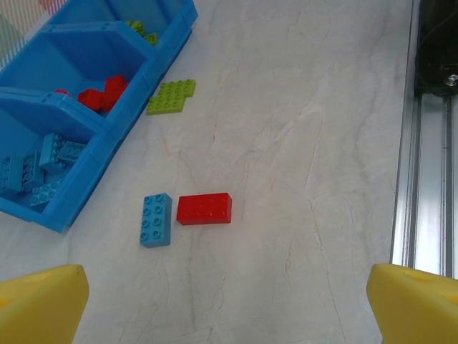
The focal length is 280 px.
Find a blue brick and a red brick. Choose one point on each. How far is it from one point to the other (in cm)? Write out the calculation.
Blue brick: pixel (155, 221), depth ≈ 34.4 cm
Red brick: pixel (204, 209), depth ≈ 33.4 cm
Offset in the image plane ≈ 6.2 cm
Depth offset = 34.4 − 33.4 = 1.0 cm
Straight-line distance = √(offset in the image plane² + depth offset²) = √(6.2² + 1.0²) = 6.3 cm
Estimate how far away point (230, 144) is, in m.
0.394
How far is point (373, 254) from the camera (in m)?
0.275
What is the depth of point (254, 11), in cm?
53.9
